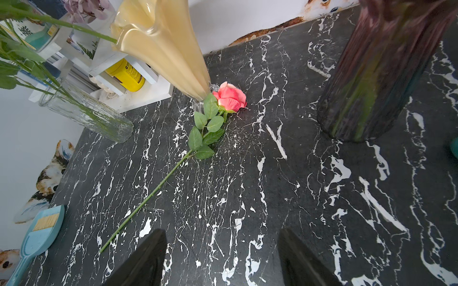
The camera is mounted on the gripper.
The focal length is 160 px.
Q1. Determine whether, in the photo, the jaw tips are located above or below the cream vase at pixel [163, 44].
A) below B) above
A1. A

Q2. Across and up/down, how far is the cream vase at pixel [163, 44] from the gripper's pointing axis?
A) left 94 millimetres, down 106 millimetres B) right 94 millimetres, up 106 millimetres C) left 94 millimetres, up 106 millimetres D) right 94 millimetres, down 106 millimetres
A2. C

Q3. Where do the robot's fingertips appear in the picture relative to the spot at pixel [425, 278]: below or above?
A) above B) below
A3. A

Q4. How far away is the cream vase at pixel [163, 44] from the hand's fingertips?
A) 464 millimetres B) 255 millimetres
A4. B

